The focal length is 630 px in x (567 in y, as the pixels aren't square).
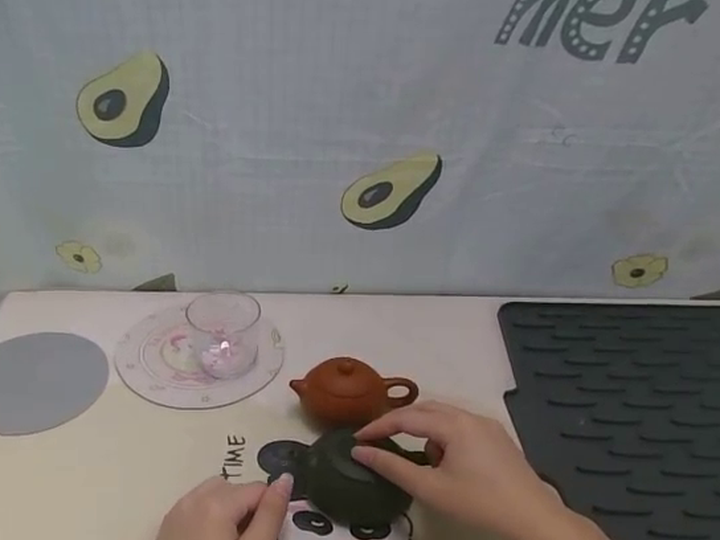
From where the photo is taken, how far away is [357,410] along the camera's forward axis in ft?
1.853

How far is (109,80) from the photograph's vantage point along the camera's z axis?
0.546m

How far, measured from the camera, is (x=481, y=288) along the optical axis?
2.495 feet

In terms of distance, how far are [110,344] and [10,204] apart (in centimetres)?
19.9

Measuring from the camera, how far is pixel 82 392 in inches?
22.65

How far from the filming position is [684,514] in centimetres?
55.3

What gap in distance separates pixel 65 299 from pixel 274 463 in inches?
13.06

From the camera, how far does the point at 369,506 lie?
50.3 cm

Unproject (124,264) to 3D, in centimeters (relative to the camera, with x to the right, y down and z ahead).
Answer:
(-26.7, -0.9, 69.0)

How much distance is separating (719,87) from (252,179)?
1.334ft

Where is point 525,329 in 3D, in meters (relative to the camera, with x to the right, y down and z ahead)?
(0.170, 0.073, 0.733)

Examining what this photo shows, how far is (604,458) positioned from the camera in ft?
1.943

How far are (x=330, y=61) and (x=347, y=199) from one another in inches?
6.00

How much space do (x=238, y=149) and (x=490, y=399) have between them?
35.5cm

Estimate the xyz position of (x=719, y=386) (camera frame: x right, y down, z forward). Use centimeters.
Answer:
(32.7, 12.4, 68.2)

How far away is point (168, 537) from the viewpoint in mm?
425

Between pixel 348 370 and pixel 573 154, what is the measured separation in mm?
313

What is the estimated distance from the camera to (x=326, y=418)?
56.2 cm
